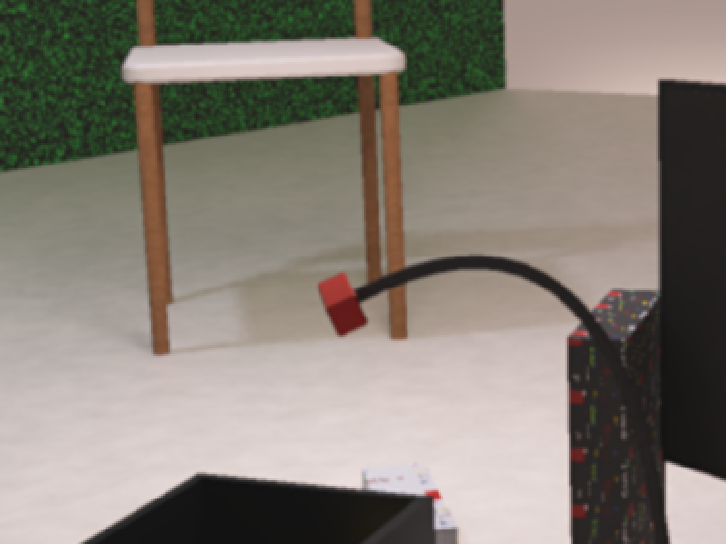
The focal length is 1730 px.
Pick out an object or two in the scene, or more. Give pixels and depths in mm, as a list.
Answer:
- box (612,477): 1536 mm

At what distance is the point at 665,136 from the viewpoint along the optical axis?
62.93 inches

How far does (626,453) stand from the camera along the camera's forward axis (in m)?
1.53

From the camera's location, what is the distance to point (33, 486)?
7.039 ft

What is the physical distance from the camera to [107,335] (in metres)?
2.92
